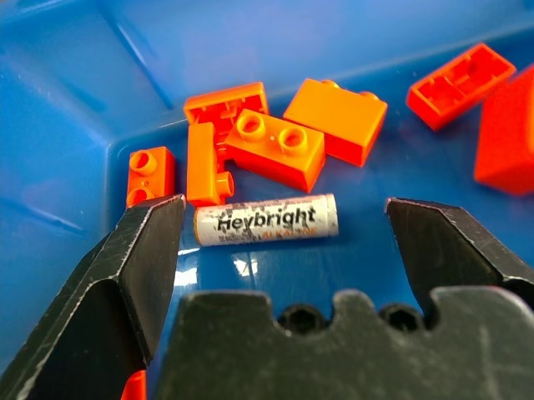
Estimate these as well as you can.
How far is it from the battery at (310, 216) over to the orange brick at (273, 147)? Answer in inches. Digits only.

1.1

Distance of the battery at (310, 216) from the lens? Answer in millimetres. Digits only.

119

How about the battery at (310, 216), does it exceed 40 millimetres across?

Nope.

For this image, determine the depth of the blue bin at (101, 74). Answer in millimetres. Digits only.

128

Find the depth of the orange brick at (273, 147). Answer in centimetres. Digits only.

12.2

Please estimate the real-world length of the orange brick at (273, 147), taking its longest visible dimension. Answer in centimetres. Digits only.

3.9

